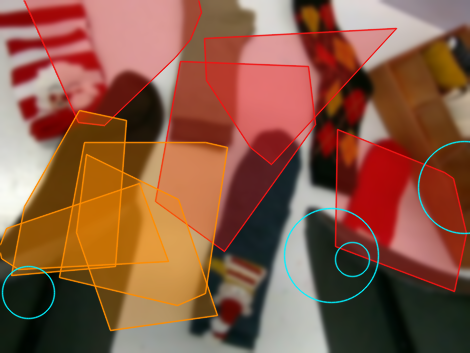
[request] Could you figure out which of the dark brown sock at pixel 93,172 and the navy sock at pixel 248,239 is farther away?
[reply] navy sock
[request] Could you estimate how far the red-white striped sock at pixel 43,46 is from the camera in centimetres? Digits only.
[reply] 31.7
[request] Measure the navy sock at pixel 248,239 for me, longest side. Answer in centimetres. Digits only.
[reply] 24.4
